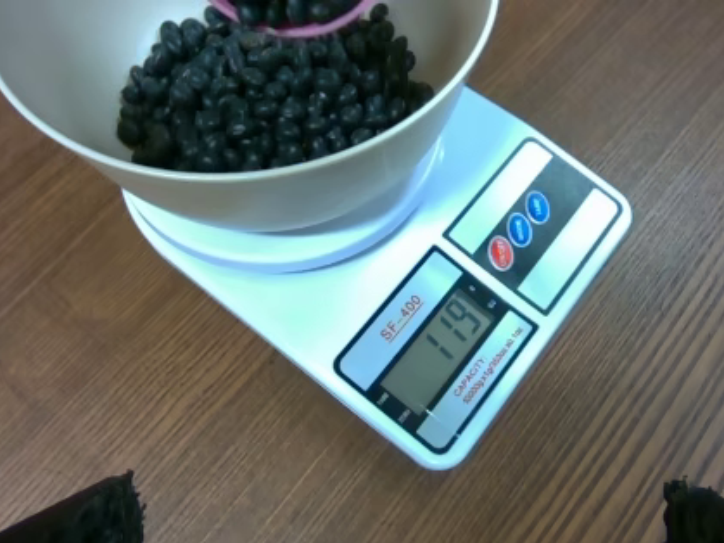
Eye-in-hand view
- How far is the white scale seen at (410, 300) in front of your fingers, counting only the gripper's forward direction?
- It's 5.4 inches.
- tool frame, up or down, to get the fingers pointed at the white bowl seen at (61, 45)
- Go up.
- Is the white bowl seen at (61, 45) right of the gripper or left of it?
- Easy: left.
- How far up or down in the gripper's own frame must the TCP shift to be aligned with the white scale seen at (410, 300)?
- It's 0.9 inches down in the gripper's frame.
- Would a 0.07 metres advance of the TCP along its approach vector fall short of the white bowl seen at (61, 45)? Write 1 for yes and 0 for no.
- 1
